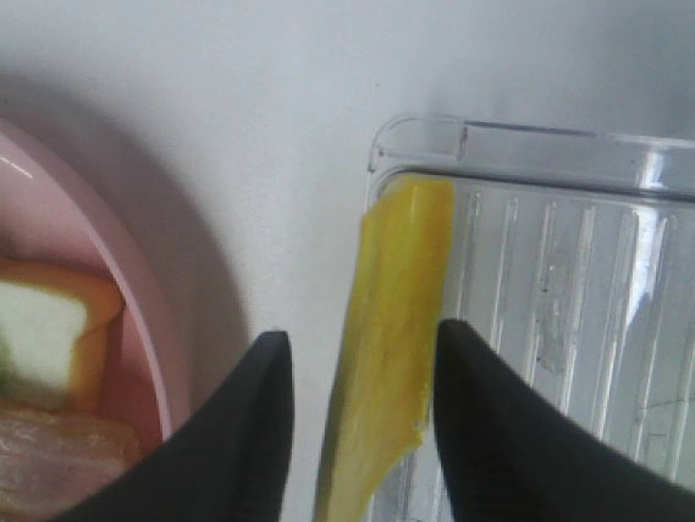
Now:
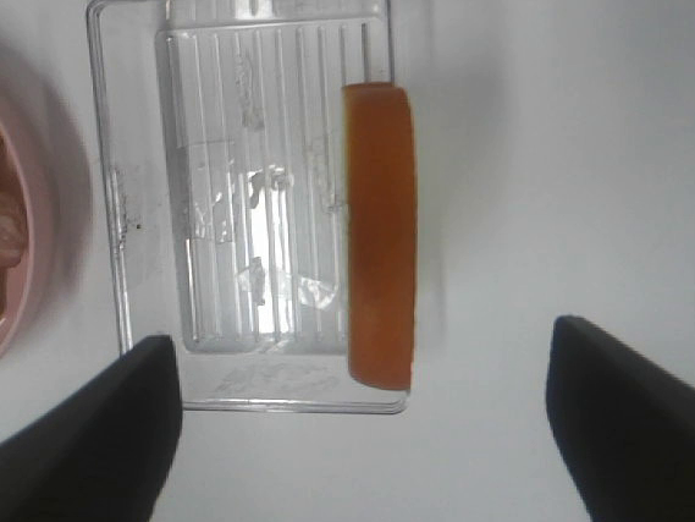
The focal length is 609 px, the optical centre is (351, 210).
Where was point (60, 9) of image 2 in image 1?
[252, 113]
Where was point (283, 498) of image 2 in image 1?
out of view
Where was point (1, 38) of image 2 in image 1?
[143, 142]
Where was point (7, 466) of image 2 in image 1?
on the gripper
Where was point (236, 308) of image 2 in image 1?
out of view
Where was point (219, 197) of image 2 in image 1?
hidden
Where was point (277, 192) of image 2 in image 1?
hidden
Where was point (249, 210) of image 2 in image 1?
hidden
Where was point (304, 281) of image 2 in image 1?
out of view
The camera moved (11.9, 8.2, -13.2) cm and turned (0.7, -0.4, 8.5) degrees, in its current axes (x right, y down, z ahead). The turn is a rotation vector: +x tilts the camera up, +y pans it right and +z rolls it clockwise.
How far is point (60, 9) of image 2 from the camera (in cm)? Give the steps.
Same point in image 1: (252, 113)
Lens distortion: small
With the camera's turn undone = (252, 113) rotated by (-0.7, 0.4, -8.5) degrees = (244, 136)
Shift in x = 244 − 60 = 184 px
Pixels from centre = 244 − 351 = -107 px
Depth = (focal length × move right − pixels from centre × move ahead) ÷ shift = (609 × 11.9 − (-107) × (-13.2)) ÷ 184 = (7247.1 − 1412.4) ÷ 184 = 5834.7 ÷ 184 = 31.7 cm
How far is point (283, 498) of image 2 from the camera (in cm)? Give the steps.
Same point in image 1: out of view, so can't triangulate
Depth ≈ 33.8 cm
